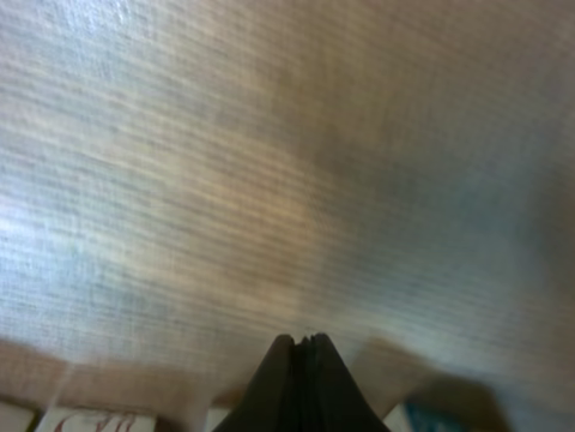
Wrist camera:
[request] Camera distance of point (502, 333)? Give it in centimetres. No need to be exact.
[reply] 12
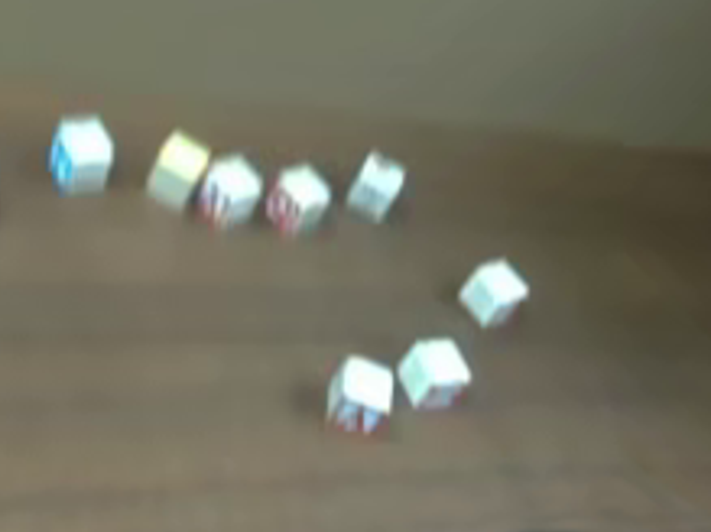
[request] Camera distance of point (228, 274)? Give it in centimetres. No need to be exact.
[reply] 67
